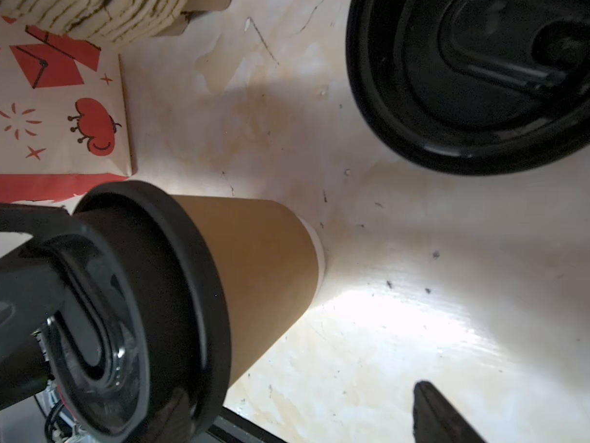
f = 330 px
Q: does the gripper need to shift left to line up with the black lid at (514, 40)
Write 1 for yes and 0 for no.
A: 0
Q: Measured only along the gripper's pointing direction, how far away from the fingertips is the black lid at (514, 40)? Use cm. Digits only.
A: 5
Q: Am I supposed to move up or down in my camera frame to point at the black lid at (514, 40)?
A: up
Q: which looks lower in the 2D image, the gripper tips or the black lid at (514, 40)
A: the gripper tips
